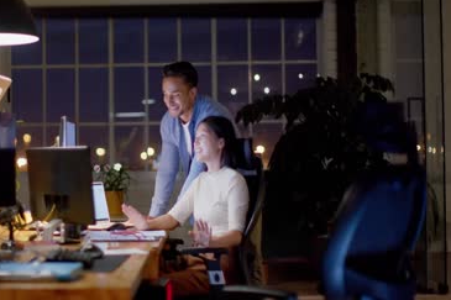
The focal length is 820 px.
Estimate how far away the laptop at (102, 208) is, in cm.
413.7
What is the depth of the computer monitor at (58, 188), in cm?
323.0
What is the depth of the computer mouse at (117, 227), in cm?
374.2
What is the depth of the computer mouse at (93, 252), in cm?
265.4
